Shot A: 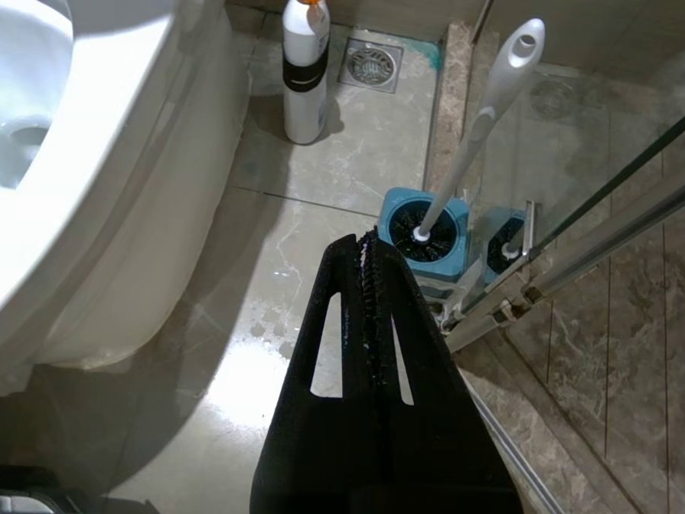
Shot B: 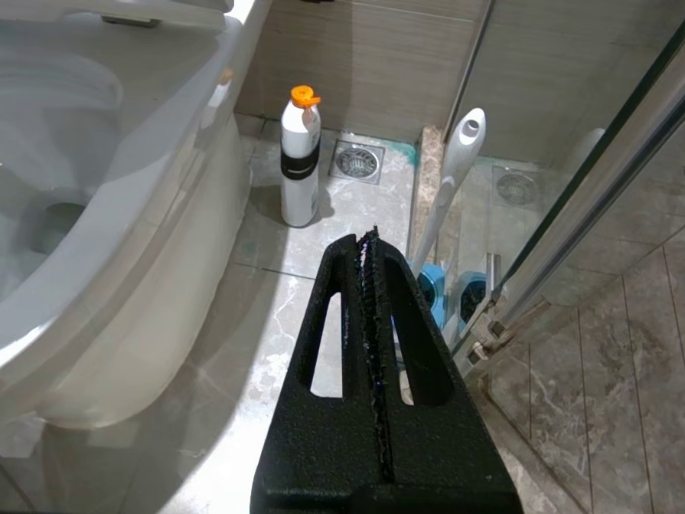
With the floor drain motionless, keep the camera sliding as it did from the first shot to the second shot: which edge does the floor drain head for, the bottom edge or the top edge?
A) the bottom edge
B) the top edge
A)
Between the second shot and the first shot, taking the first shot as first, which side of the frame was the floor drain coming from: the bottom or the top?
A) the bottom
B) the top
B)
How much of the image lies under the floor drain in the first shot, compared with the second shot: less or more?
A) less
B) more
B)
